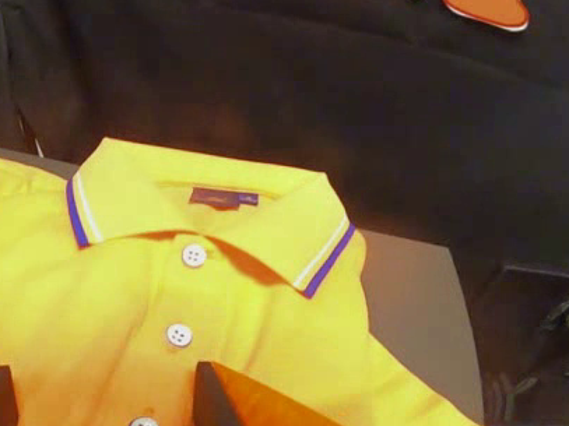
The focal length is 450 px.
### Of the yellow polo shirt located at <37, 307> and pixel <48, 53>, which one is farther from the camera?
Pixel <48, 53>

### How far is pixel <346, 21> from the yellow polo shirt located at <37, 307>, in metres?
0.683 metres

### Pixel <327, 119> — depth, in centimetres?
78.7 centimetres

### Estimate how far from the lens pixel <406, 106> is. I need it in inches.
29.4 inches

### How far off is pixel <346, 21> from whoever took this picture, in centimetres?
67.7 centimetres

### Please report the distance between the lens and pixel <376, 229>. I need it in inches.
35.5 inches

